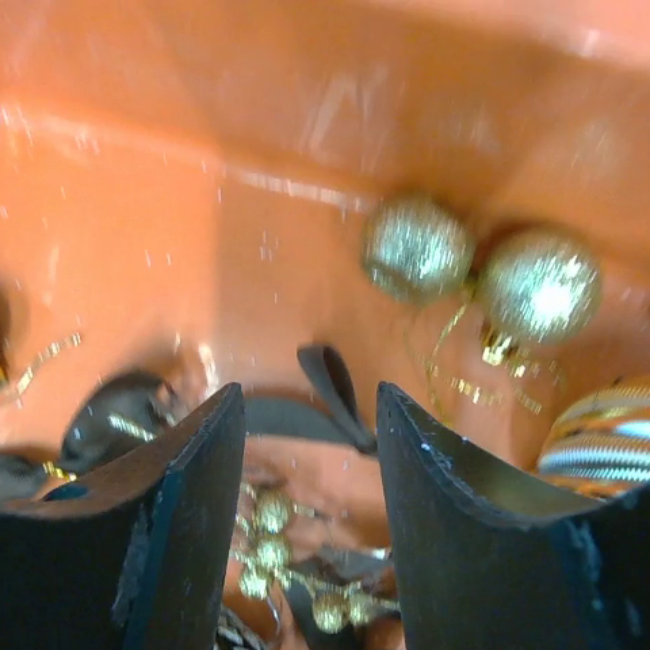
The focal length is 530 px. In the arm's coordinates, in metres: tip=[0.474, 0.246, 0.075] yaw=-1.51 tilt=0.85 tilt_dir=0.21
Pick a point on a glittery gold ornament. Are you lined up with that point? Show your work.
Glittery gold ornament: at (540, 280)
Where the gripper would land if lowered straight down: (324, 382)
Offset right in the picture ≈ 0.067 m
Offset up in the picture ≈ 0.034 m
Picture right, in the arm's axes = (cos(yaw), sin(yaw)) = (cos(-1.51), sin(-1.51)) = (0.061, -0.998)
Picture up, in the arm's axes = (-sin(yaw), cos(yaw)) = (0.998, 0.061)
Move = offset right × picture right + offset up × picture up = 0.067 × (0.061, -0.998) + 0.034 × (0.998, 0.061) = (0.038, -0.065) m
Goal = tip + move = (0.474, 0.246) + (0.038, -0.065) = (0.512, 0.181) m
Distance to move = √(0.038² + (-0.065)²) = 0.075 m
Lined up (within 0.02 m)? 0.075 ≥ 0.02, so no
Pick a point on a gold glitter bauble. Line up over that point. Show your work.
Gold glitter bauble: at (417, 249)
Where the gripper would land if lowered straight down: (324, 382)
Offset right in the picture ≈ 0.032 m
Offset up in the picture ≈ 0.043 m
Picture right, in the arm's axes = (cos(yaw), sin(yaw)) = (cos(-1.51), sin(-1.51)) = (0.061, -0.998)
Picture up, in the arm's axes = (-sin(yaw), cos(yaw)) = (0.998, 0.061)
Move = offset right × picture right + offset up × picture up = 0.032 × (0.061, -0.998) + 0.043 × (0.998, 0.061) = (0.045, -0.029) m
Goal = tip + move = (0.474, 0.246) + (0.045, -0.029) = (0.519, 0.217) m
Distance to move = √(0.045² + (-0.029)²) = 0.054 m
Lined up before moving (within 0.02 m)? 0.054 ≥ 0.02, so no
